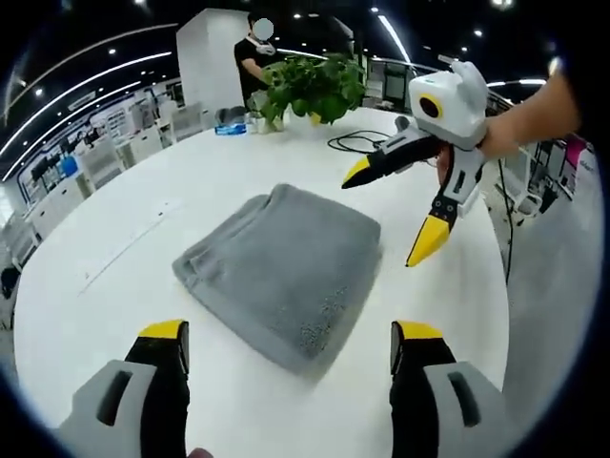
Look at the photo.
Range to the white round table located at <143, 191>? Answer in millimetres. No need to be exact. Tell me briefly. Answer: Roughly 421 mm from the viewpoint.
Next, the distance between the grey towel located at <286, 262> and the potted green plant located at <310, 86>. Answer in millimetres. No need to be exact. Tell me briefly. Answer: roughly 543 mm
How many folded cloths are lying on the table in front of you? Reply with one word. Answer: One
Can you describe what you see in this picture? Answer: A folded grey cloth lies on a round white table in an office-like room, with yellow-tipped gripper jaws at the bottom edge, another hand-held gripper at the right, and a leafy green plant and a person in black in the background.
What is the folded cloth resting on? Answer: The white table
